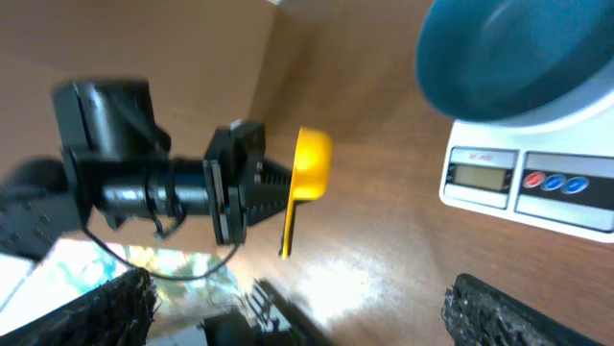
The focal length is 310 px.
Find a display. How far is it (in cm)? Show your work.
Location: (484, 178)
Opposite edges: (455, 174), (503, 180)
Apparent size = sqrt((503 - 455)^2 + (180 - 174)^2) = 48 px
Physical size ≈ 4.7 cm
Distance from the camera = focal length * physical size / apparent size = 310 * 4.7 / 48 = 30.4 cm
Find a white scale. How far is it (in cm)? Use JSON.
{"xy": [528, 174], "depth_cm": 27.4}
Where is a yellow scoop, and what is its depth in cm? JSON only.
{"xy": [314, 143], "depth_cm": 27.1}
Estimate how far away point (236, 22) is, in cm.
91.2
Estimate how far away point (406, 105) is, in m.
0.438
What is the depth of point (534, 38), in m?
0.275
